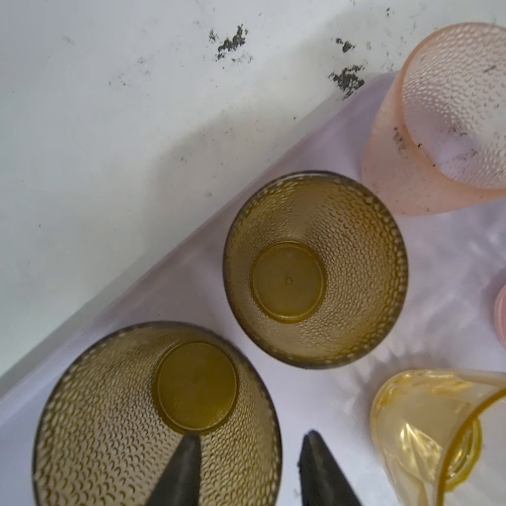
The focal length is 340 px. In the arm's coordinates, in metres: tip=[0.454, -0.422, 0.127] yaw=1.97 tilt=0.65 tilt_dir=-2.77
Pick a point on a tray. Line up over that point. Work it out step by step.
Tray: at (440, 254)
Going straight down, the gripper lands at: (243, 382)
Offset right in the image ≈ 0.126 m
Offset up in the image ≈ 0.072 m
Image right, in the arm's axes = (cos(yaw), sin(yaw)) = (cos(1.97), sin(1.97)) = (-0.389, 0.921)
Image up, in the arm's axes = (-sin(yaw), cos(yaw)) = (-0.921, -0.389)
Move = offset right × image right + offset up × image up = 0.126 × (-0.389, 0.921) + 0.072 × (-0.921, -0.389) = (-0.115, 0.088) m
New position = tip + move = (0.454, -0.422) + (-0.115, 0.088) = (0.339, -0.334) m
Length of the move = √((-0.115)² + 0.088²) = 0.145 m
Lined up to begin with (within 0.02 m)? 0.145 ≥ 0.02, so no
